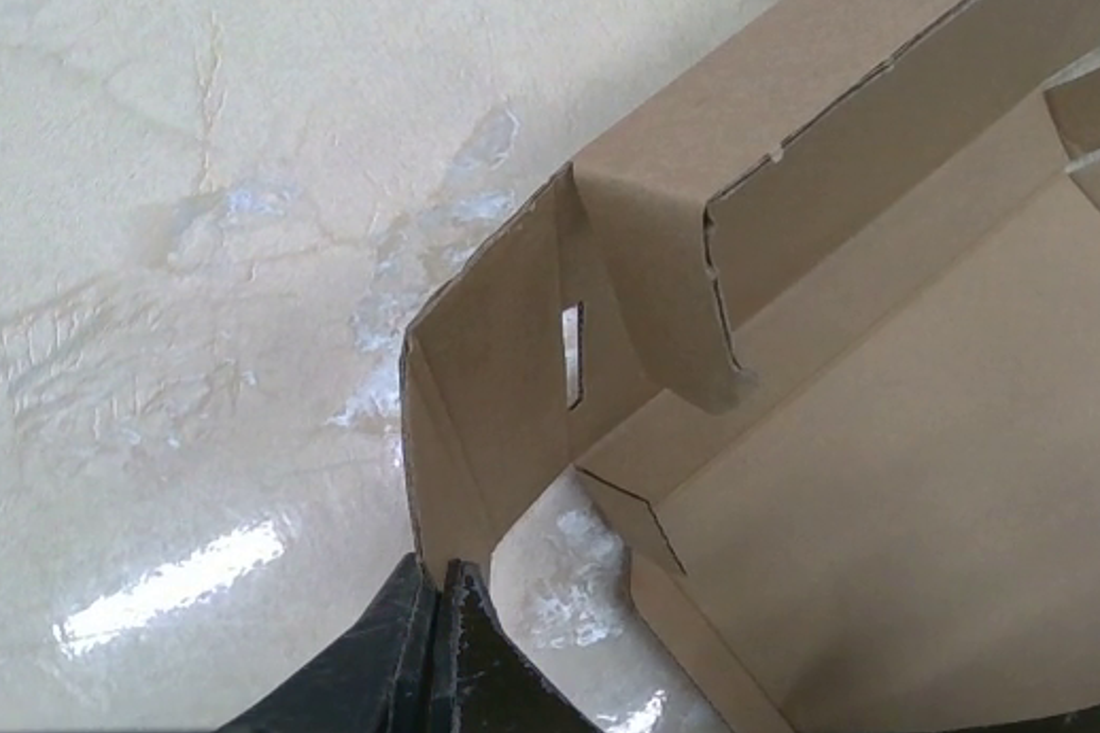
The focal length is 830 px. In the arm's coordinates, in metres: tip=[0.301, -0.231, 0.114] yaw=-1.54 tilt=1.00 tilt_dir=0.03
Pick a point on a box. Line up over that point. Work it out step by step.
Box: at (844, 283)
Where the gripper would land: (457, 576)
Offset right in the picture ≈ 0.117 m
Offset up in the picture ≈ 0.087 m
Picture right, in the arm's axes = (cos(yaw), sin(yaw)) = (cos(-1.54), sin(-1.54)) = (0.031, -1.000)
Picture up, in the arm's axes = (-sin(yaw), cos(yaw)) = (1.000, 0.031)
Move = offset right · picture right + offset up · picture up = 0.117 · (0.031, -1.000) + 0.087 · (1.000, 0.031) = (0.091, -0.114) m
Target = tip + move = (0.301, -0.231) + (0.091, -0.114) = (0.392, -0.345) m
Length of the move = √(0.091² + (-0.114)²) = 0.146 m
Lined up before the move (within 0.02 m)? 0.146 ≥ 0.02, so no
